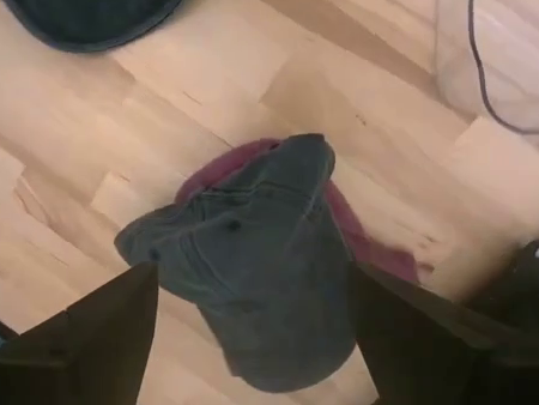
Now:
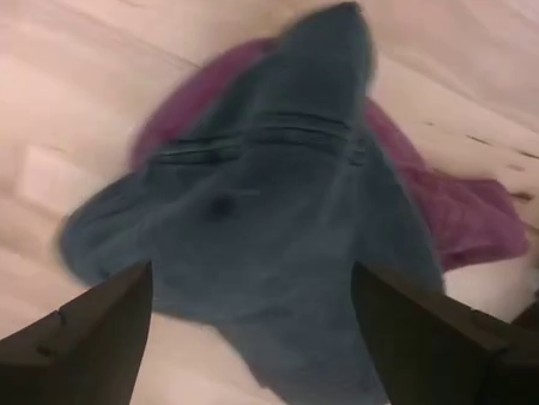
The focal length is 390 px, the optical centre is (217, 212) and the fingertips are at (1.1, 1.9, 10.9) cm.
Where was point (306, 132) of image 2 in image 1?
[286, 195]
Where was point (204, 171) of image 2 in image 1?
[224, 208]
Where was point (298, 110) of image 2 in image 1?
[286, 184]
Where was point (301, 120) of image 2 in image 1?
[286, 189]
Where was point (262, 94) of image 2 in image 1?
[266, 171]
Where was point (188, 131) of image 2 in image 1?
[220, 184]
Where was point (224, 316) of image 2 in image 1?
[211, 302]
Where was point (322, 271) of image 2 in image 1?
[285, 281]
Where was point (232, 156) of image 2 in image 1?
[243, 202]
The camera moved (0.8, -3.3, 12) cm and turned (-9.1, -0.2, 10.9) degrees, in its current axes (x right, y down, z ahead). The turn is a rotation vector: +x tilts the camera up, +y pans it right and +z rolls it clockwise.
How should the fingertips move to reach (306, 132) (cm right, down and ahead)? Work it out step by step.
Match in image 1: (286, 195)
Lens distortion: small
Corrected for the turn = (286, 195) rotated by (9.1, 0.2, -10.9) degrees = (278, 119)
Parallax in x = 278 - 306 = -28 px
Pixels from centre = 278 - 217 = 61 px
Depth = (focal length · move right - pixels from centre · move ahead) / parallax = (390 · 0.8 - 61 · 12) / (-28) = (312 - 732) / (-28) = -420 / (-28) = 15.0 cm
Right of the camera = (x - centre x) · depth / focal length = (306 - 217) · 15.0 / 390 = 3.4 cm
Down from the camera = (y - centre y) · depth / focal length = (132 - 212) · 15.0 / 390 = -3.1 cm
From the fingertips = (right, down, depth) - fingertips = (3.4, -3.1, 15.0) - (1.1, 1.9, 10.9) = (2.3, -5.0, 4.1) cm
Would closing now pinch that exact spot? no
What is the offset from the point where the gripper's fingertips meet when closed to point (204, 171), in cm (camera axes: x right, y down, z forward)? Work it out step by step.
Match in image 1: (224, 208)
Lens distortion: small
Corrected for the turn = (224, 208) rotated by (9.1, 0.2, -10.9) degrees = (219, 144)
Parallax in y = 144 - 171 = -27 px
Pixels from centre = 144 - 212 = -68 px
Depth = (focal length · move down - pixels from centre · move ahead) / parallax = (390 · (-3.3) - (-68) · 12) / (-27) = (-1287 - (-816)) / (-27) = -471 / (-27) = 17.4 cm
Right of the camera = (x - centre x) · depth / focal length = (204 - 217) · 17.4 / 390 = -0.6 cm
Down from the camera = (y - centre y) · depth / focal length = (171 - 212) · 17.4 / 390 = -1.8 cm
From the fingertips = (right, down, depth) - fingertips = (-0.6, -1.8, 17.4) - (1.1, 1.9, 10.9) = (-1.7, -3.7, 6.5) cm
Would closing now pinch that exact spot? no
